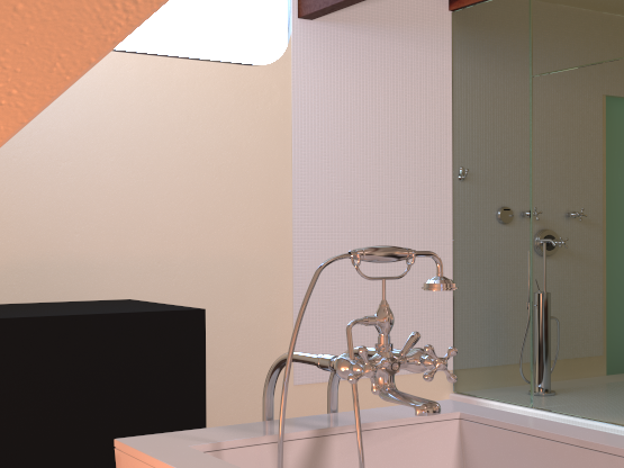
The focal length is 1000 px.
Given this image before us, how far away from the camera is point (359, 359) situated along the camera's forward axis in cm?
180

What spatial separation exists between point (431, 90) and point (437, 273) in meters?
3.95

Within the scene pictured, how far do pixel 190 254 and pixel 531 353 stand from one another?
73.3 inches

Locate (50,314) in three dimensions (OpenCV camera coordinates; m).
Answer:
(-0.92, 0.28, 3.57)

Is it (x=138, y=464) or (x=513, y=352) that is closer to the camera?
(x=138, y=464)

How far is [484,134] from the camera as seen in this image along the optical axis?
5557 millimetres

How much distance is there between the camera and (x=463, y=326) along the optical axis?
571 centimetres

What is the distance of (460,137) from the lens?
18.8 ft

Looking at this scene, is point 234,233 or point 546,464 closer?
point 546,464

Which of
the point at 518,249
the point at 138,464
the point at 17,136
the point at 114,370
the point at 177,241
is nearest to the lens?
the point at 138,464

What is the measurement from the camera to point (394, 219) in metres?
5.59

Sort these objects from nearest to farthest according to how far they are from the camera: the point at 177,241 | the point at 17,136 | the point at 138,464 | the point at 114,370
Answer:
the point at 138,464
the point at 114,370
the point at 17,136
the point at 177,241

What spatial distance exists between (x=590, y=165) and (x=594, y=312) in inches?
28.4

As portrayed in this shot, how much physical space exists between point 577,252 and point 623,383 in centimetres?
69

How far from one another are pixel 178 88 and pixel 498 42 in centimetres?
179

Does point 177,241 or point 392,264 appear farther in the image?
point 392,264

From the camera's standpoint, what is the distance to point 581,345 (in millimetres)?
4904

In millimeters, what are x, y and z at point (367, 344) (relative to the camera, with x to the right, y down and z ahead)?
(306, 613, 5492)

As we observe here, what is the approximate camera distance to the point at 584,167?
4.89 meters

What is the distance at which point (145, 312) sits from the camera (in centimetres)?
367

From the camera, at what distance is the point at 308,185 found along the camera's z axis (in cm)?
531

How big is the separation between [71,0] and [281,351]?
15.4 ft

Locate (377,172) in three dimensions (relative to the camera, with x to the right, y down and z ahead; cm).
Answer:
(36, -34, 553)
